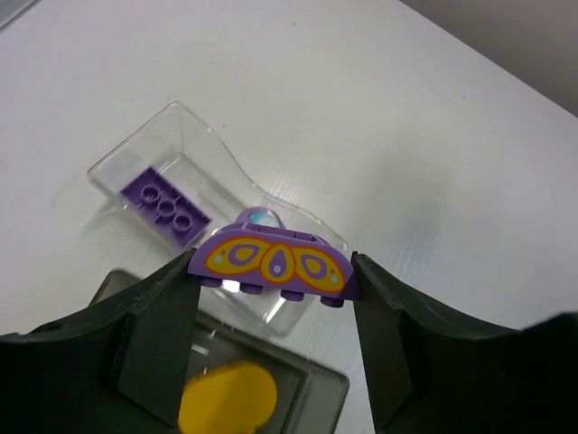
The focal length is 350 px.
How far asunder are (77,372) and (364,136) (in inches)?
13.18

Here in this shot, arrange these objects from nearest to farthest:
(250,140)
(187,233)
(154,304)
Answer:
(154,304)
(187,233)
(250,140)

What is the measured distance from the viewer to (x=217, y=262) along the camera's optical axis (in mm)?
125

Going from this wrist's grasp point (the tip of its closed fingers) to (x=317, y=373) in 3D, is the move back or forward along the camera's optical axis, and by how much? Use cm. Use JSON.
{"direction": "forward", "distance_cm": 8.7}

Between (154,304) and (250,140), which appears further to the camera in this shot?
(250,140)

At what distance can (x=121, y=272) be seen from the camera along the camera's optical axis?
8.02 inches

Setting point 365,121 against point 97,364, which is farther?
point 365,121

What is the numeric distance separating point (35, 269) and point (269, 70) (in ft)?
0.87

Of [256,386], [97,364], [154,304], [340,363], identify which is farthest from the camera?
[340,363]

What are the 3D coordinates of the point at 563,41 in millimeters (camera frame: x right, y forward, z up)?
(340, 441, 221)

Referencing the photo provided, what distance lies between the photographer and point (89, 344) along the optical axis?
6.6 centimetres

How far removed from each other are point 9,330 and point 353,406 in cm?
25.1

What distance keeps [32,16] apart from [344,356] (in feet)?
1.29

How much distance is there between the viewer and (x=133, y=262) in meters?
0.27

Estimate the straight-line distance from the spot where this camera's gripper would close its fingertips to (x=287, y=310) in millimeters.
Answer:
148

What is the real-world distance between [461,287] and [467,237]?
53 mm

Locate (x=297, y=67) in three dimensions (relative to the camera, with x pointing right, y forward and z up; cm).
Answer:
(0.5, 36.3, 15.4)

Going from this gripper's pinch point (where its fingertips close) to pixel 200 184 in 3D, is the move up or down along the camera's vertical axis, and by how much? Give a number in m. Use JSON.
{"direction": "up", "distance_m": 0.046}

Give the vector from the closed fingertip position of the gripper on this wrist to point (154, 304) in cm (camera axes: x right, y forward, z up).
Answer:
(-3.1, -5.3, -0.5)

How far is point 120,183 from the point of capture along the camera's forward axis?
280mm

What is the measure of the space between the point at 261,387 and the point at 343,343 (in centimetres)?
8.5

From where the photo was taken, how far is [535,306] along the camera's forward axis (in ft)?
1.14

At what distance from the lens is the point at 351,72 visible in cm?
37.9

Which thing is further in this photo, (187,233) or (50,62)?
(50,62)

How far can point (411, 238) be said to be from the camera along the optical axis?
0.34 meters

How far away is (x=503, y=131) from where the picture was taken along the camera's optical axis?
0.41 meters

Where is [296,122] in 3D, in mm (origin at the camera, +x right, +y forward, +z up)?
(4, 342, 92)
